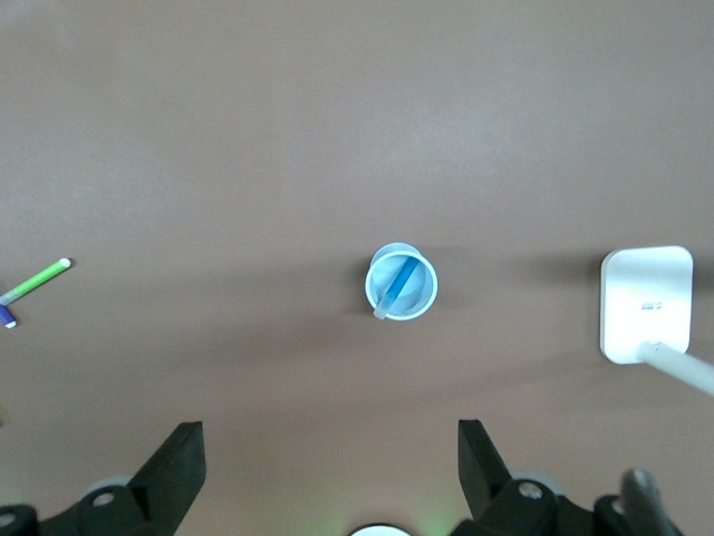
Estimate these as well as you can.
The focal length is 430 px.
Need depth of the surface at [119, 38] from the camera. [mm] Roughly 600 mm from the viewpoint.
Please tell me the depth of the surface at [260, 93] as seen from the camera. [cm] 60.4 cm, roughly.
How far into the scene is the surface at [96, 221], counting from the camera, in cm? It's roughly 64.7 cm from the lens.
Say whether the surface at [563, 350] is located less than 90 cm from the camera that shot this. Yes.
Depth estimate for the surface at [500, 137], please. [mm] Depth: 598 mm.
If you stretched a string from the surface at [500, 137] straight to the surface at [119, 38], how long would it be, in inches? Just about 21.7 in.
